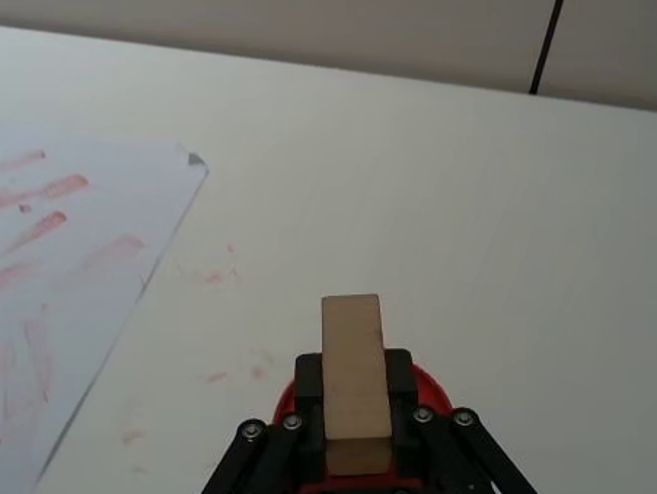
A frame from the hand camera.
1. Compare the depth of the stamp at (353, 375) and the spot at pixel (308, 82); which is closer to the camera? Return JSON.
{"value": "stamp at (353, 375)"}
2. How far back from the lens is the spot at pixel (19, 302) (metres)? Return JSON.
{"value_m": 0.243}
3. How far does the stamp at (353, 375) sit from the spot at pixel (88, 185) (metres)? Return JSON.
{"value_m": 0.200}
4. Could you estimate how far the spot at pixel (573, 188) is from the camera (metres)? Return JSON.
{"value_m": 0.303}
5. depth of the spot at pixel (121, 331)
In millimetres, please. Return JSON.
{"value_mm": 235}
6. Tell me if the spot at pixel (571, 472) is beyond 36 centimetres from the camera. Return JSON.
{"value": false}
